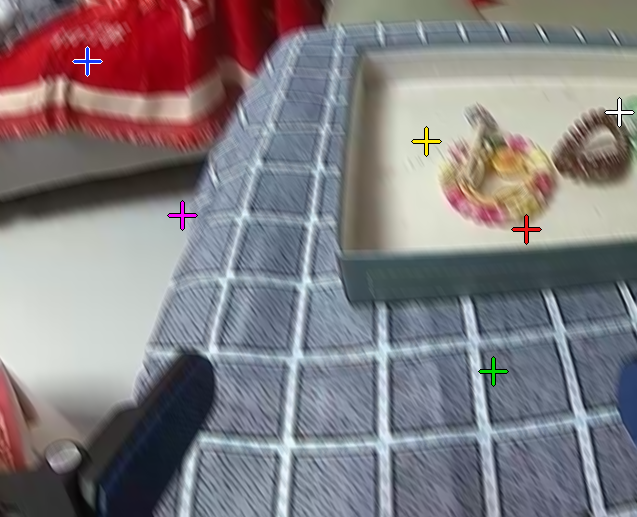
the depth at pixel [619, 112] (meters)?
Depth: 0.284 metres.

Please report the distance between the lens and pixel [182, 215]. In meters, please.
Somewhere near 1.153 metres.

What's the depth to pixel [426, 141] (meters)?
I'd say 0.290 metres.

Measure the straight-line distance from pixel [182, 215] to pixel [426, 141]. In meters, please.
Estimated: 0.955 metres.

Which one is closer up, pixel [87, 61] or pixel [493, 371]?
Pixel [493, 371] sits closer.

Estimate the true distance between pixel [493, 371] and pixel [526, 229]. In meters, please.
About 0.082 metres, straight-line.

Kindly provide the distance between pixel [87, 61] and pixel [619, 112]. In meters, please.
Close to 0.947 metres.

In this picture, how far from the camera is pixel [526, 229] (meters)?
Around 0.227 metres.

